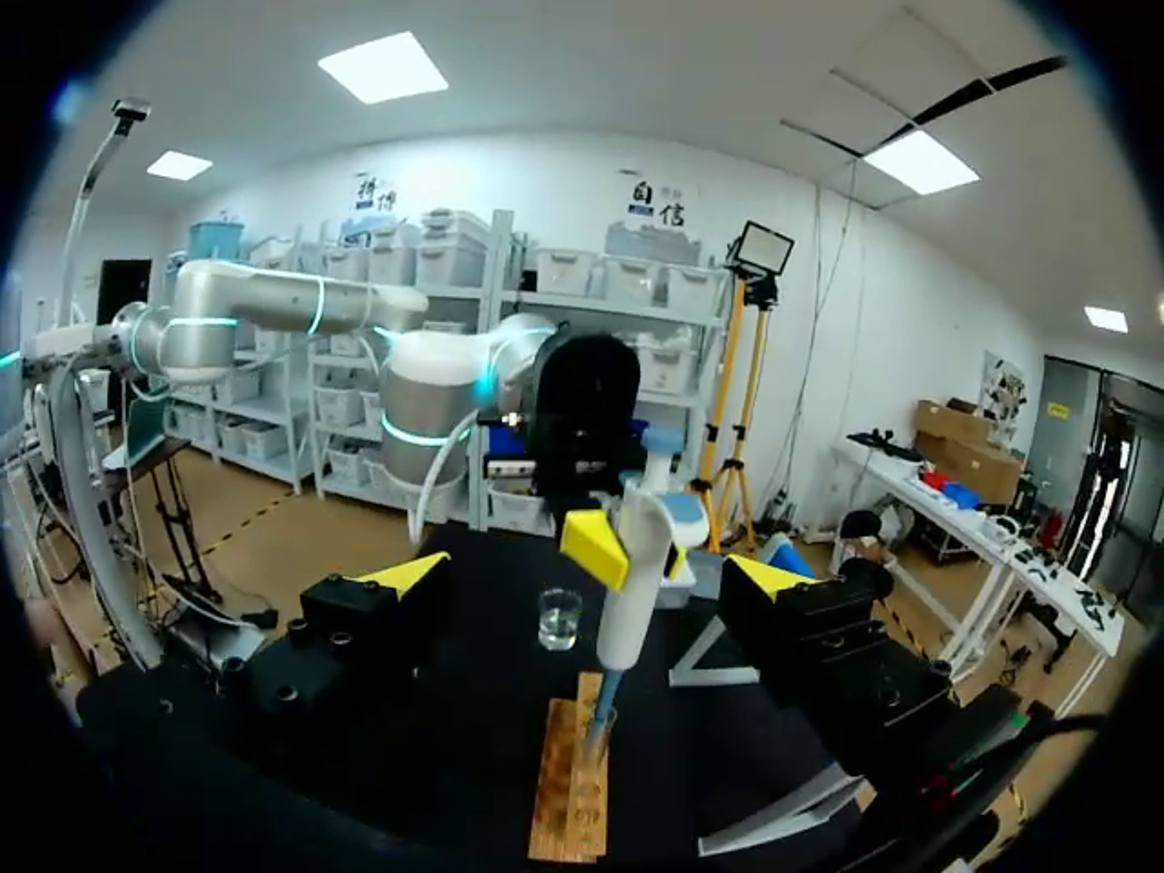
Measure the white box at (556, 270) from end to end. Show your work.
True size ≈ 25.6 cm
Endpoints: (537, 269), (590, 274)
Apparent size = sqrt((590 - 537)^2 + (274 - 269)^2) = 53 px
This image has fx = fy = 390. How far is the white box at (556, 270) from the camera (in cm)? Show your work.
Distance = focal length * true size / apparent size = 390 * 25.6 / 53 = 188.4 cm
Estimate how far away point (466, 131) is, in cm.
201.0
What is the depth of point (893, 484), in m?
1.56
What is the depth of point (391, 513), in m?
2.13
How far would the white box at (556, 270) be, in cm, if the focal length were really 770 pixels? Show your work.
Distance = focal length * true size / apparent size = 770 * 25.6 / 53 = 371.9 cm
